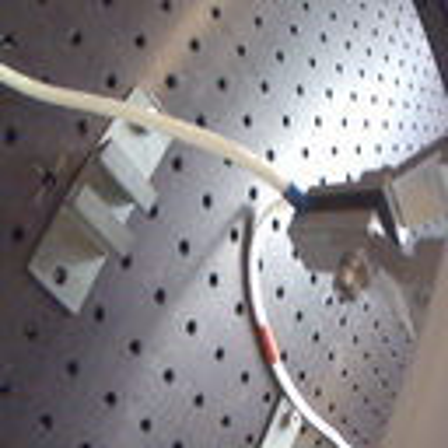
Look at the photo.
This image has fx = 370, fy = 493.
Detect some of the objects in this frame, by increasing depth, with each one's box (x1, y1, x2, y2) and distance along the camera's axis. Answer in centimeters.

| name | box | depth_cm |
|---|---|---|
| silver metal bracket | [28, 119, 172, 315] | 14.8 |
| white cable | [248, 200, 350, 448] | 22.9 |

